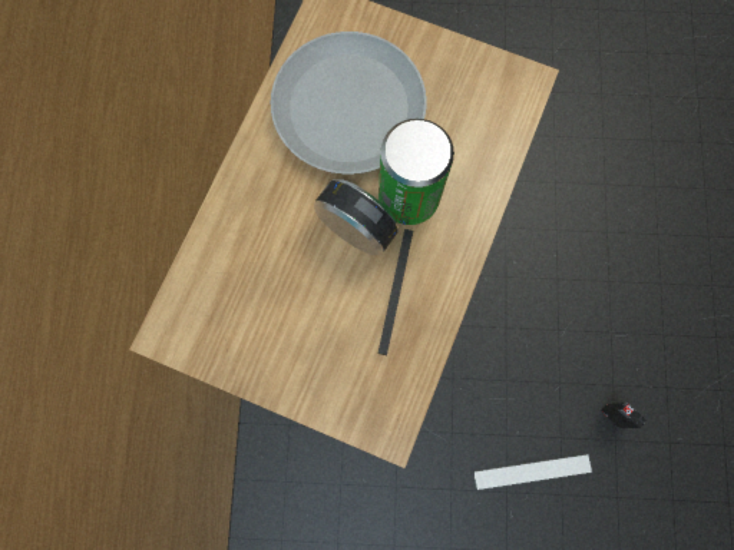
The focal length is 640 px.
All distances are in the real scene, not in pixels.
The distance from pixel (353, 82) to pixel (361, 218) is 20.1cm.
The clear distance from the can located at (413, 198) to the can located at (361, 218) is 1.2cm.
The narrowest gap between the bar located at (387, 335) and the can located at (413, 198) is 0.6cm.
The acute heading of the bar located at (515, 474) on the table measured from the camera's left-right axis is 8°.
